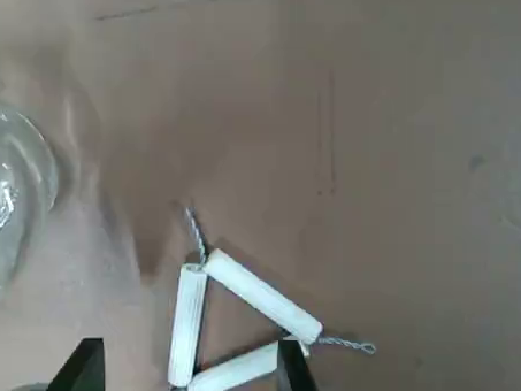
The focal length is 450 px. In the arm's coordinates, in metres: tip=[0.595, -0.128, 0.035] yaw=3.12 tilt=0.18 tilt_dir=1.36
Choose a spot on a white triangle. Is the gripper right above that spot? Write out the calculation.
White triangle: pixel (261, 297)
Going straight down, the gripper lands at: (200, 309)
Error right in the picture ≈ 0.026 m
Error up in the picture ≈ 0.007 m
Picture right, in the arm's axes = (cos(yaw), sin(yaw)) = (cos(3.12), sin(3.12)) = (-1.000, 0.022)
Picture up, in the arm's axes = (-sin(yaw), cos(yaw)) = (-0.022, -1.000)
Move = error right × picture right + error up × picture up = 0.026 × (-1.000, 0.022) + 0.007 × (-0.022, -1.000) = (-0.026, -0.006) m
New position = tip + move = (0.595, -0.128) + (-0.026, -0.006) = (0.569, -0.134) m
Distance to move = √((-0.026)² + (-0.006)²) = 0.027 m
Lined up (within 0.02 m)? 0.027 ≥ 0.02, so no
